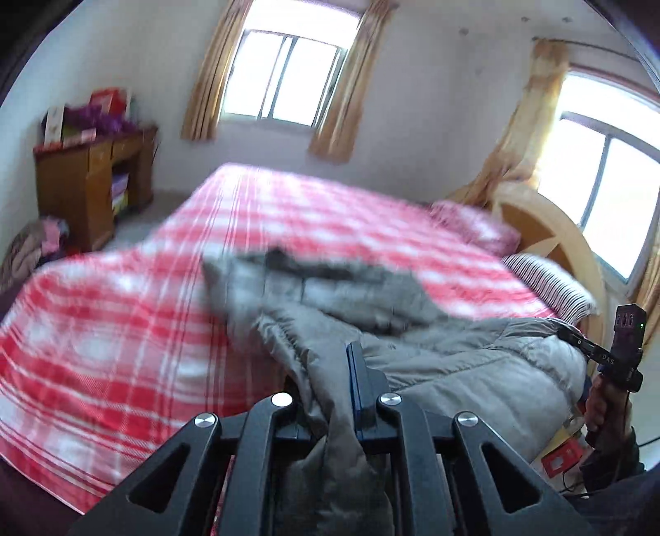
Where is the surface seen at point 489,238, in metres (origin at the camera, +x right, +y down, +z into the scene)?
(0.963, -0.280, 1.321)

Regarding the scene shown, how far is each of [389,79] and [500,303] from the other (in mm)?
2304

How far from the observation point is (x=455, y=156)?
209.3 centimetres

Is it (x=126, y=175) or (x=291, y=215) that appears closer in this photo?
(x=291, y=215)

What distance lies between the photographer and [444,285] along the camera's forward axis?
76.4 centimetres

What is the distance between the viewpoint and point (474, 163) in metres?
1.91

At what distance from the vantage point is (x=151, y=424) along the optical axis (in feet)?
0.67

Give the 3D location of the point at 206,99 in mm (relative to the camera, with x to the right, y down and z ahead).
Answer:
(-1064, -1574, 1540)

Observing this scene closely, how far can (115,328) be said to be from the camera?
279 mm

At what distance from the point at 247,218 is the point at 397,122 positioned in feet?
7.05

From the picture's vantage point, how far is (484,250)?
131.8 centimetres

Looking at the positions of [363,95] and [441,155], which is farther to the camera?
[441,155]

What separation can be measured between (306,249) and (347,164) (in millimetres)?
1914

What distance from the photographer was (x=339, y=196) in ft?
4.60

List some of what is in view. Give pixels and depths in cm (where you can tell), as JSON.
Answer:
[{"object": "plaid bed", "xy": [123, 330], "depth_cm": 28.5}, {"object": "grey puffer jacket", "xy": [371, 305]}]

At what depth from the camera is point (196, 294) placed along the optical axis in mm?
418

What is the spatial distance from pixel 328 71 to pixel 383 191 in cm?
137.9

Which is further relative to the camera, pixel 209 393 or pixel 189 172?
pixel 189 172
